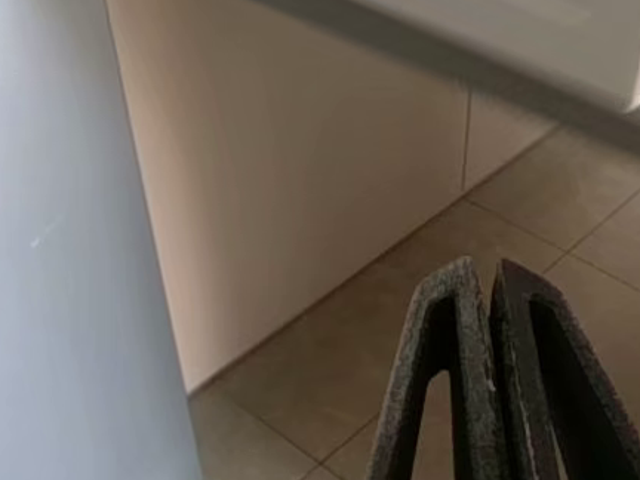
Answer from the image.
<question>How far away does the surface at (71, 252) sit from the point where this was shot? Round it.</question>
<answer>91 centimeters</answer>
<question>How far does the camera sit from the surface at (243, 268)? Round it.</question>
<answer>126 centimeters</answer>
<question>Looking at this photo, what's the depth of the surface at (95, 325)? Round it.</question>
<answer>98 centimeters</answer>
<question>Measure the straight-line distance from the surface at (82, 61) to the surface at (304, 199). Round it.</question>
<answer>50 centimeters</answer>
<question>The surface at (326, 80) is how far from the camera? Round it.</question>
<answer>122 centimeters</answer>
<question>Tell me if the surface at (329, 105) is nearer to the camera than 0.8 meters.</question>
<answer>No</answer>
